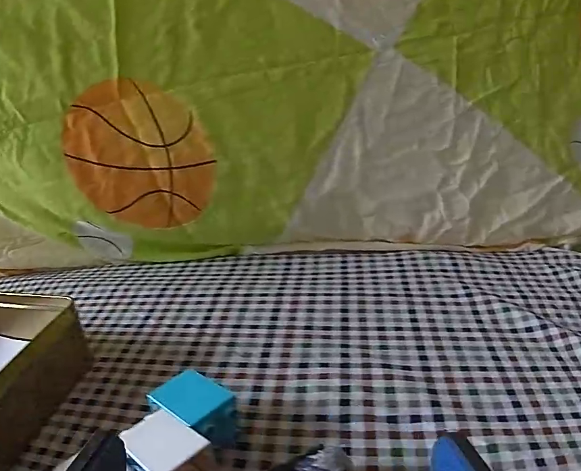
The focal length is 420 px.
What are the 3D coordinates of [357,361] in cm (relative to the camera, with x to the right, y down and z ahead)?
(4.5, 8.2, 26.3)

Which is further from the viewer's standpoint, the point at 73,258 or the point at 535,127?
the point at 73,258

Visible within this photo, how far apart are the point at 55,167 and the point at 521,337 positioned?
1.485 ft

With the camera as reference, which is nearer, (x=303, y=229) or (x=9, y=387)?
(x=9, y=387)

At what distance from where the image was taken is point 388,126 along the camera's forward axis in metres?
0.378

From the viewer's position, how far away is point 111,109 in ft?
1.182

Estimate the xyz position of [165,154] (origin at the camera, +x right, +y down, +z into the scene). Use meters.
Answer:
(-0.117, -0.080, 0.378)

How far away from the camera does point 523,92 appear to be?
1.186 ft

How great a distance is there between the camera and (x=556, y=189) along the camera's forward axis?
39.1 centimetres

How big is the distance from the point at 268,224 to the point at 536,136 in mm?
298

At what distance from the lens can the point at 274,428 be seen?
210 millimetres

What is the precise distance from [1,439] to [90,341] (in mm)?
134

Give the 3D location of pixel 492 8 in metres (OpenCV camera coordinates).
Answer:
(0.197, -0.238, 0.336)

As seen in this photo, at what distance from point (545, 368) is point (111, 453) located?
27.4 cm

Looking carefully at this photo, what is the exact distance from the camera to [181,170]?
1.260ft

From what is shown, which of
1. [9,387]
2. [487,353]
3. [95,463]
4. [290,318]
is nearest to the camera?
[95,463]

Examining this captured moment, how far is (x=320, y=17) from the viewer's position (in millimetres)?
343

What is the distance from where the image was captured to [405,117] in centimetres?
37.5

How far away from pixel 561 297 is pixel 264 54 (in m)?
0.344

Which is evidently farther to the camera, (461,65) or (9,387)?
(461,65)

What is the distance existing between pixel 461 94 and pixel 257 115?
195 mm

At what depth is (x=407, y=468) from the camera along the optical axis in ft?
0.581

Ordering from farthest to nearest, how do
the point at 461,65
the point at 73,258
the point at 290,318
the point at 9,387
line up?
1. the point at 73,258
2. the point at 461,65
3. the point at 290,318
4. the point at 9,387
